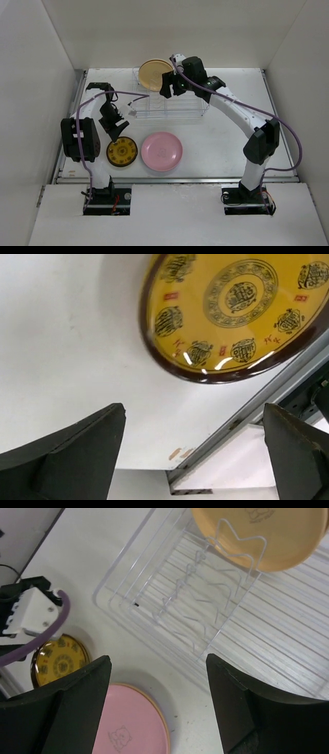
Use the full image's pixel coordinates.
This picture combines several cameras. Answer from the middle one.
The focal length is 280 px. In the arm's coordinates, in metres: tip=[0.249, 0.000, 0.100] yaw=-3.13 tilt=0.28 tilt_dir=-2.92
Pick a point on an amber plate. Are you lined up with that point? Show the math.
Amber plate: at (248, 288)
Going straight down, the gripper lands at: (165, 326)
Gap right in the picture ~ 0.062 m
Gap up in the picture ~ 0.015 m
Picture right, in the arm's axes = (cos(yaw), sin(yaw)) = (cos(-3.13), sin(-3.13)) = (-1.000, -0.012)
Picture up, in the arm's axes = (-sin(yaw), cos(yaw)) = (0.012, -1.000)
Move = gap right * picture right + gap up * picture up = 0.062 * (-1.000, -0.012) + 0.015 * (0.012, -1.000) = (-0.062, -0.016) m
Target = tip + move = (0.249, 0.000) + (-0.062, -0.016) = (0.187, -0.016) m
Distance to move = sqrt((-0.062)**2 + (-0.016)**2) = 0.064 m
Lined up (within 0.02 m)? 0.064 >= 0.02, so no
